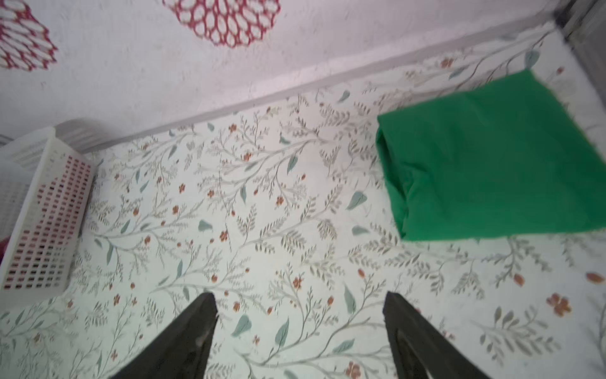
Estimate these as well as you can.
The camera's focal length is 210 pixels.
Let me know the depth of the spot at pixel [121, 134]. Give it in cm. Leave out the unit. 54.6
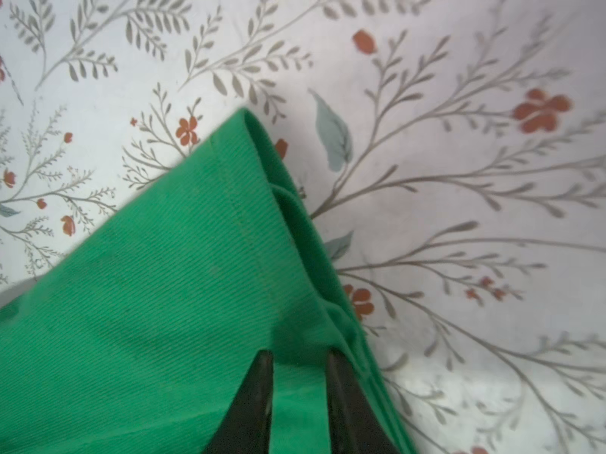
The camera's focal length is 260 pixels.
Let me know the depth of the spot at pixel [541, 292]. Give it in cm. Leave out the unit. 9.1
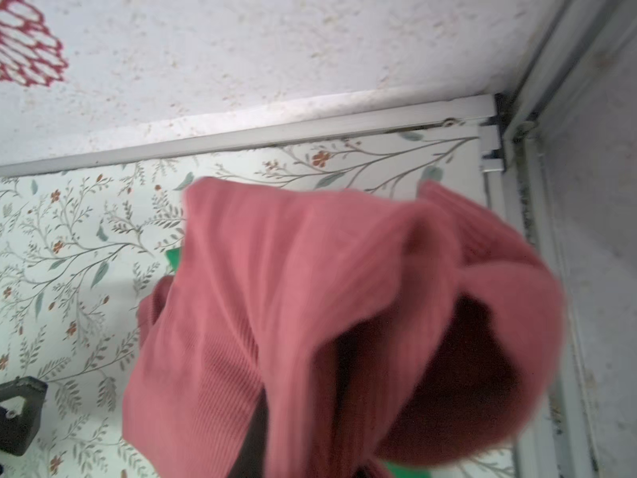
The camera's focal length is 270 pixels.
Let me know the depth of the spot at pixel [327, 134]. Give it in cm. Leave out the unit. 26.5
